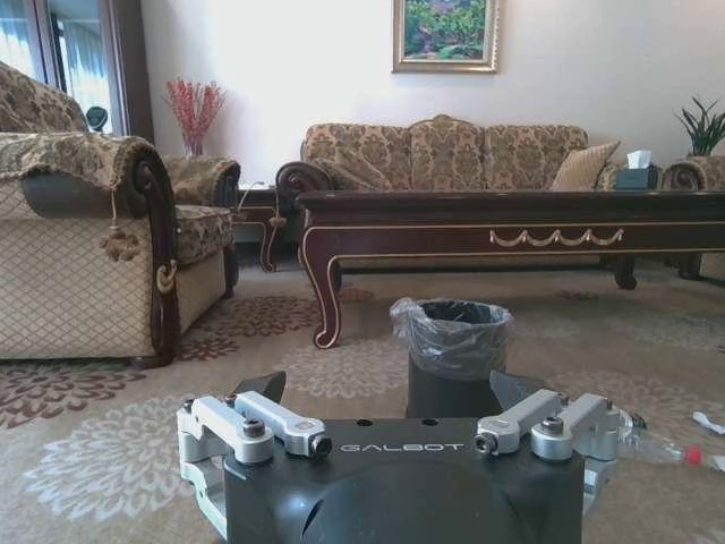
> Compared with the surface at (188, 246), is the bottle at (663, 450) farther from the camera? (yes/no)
no
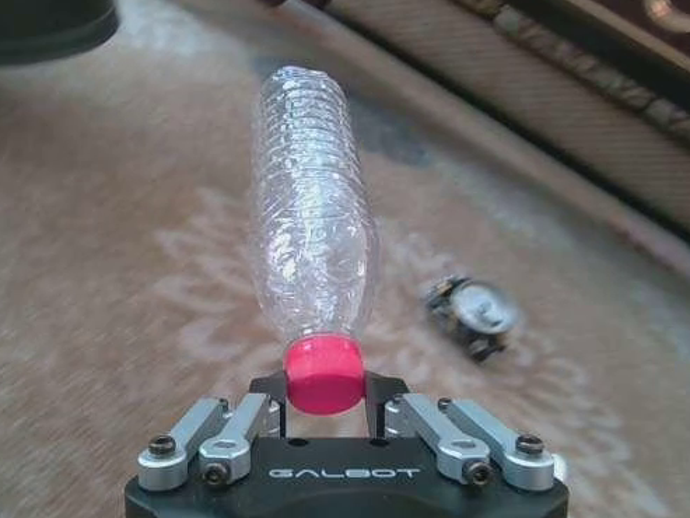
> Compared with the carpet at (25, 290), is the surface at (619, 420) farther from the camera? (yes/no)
yes
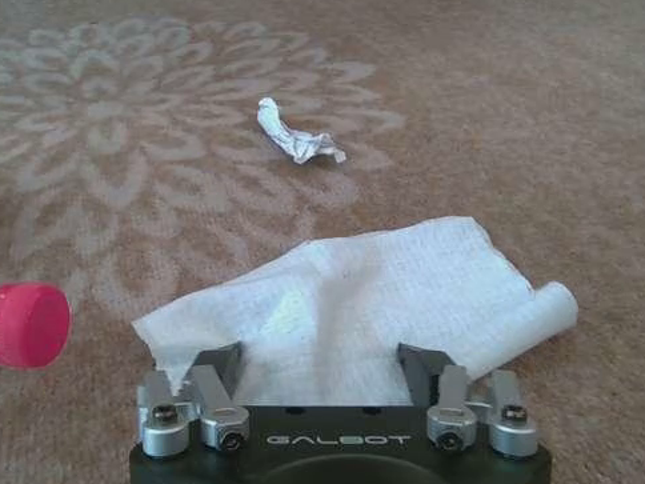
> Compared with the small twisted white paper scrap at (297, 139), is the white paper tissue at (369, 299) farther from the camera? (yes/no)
no
